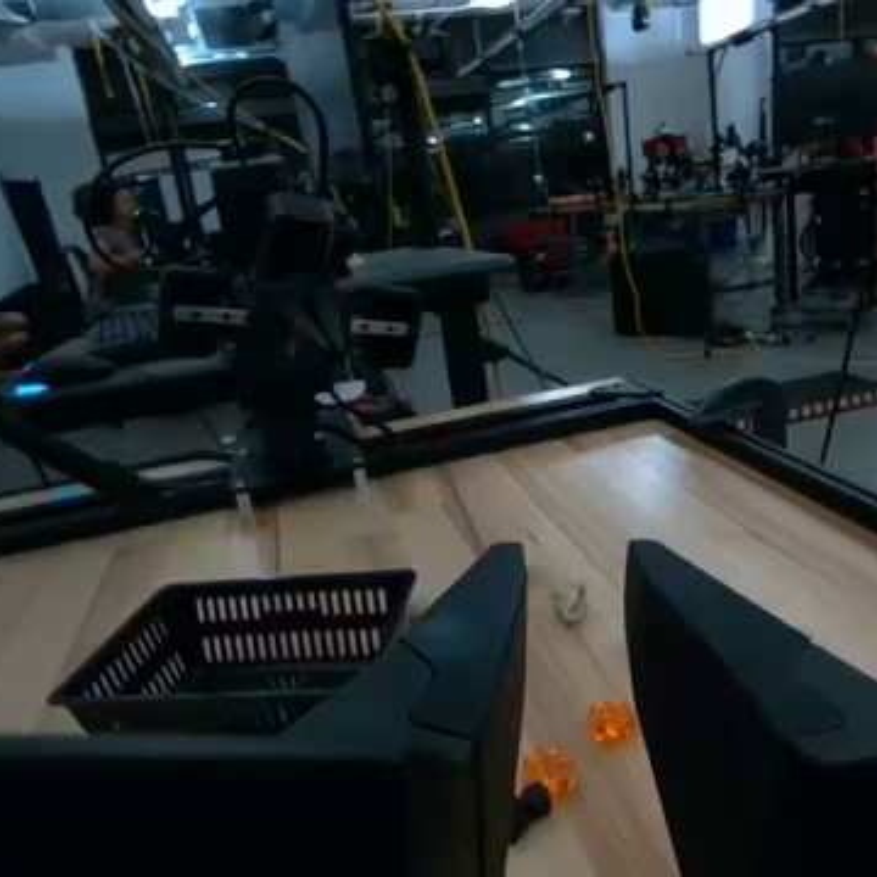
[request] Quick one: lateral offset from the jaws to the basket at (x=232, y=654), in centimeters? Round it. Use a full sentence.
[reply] Lining my fingers up with the basket takes a sideways move of 17 cm to the left.
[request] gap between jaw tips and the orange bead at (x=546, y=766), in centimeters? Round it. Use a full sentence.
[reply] Measured at the fingertips, my distance to the orange bead at (x=546, y=766) is 27 cm.
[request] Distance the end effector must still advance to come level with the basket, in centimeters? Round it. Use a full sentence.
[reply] The basket lies ahead of the gripper tips, along the gripper axis, by 29 cm.
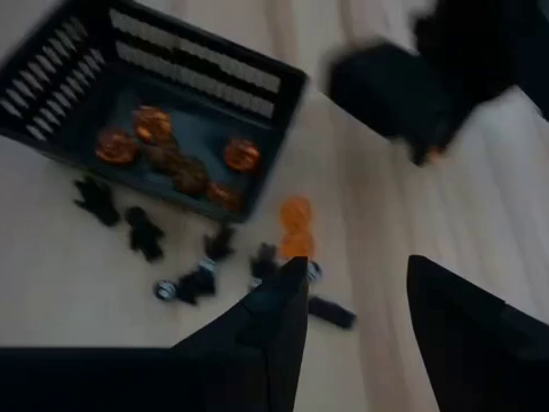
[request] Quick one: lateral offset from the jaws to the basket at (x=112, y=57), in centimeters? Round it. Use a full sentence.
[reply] Lining my fingers up with the basket takes a sideways move of 16 cm to the left.
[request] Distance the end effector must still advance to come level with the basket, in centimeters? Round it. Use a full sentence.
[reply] The basket lies ahead of the gripper tips, along the gripper axis, by 19 cm.
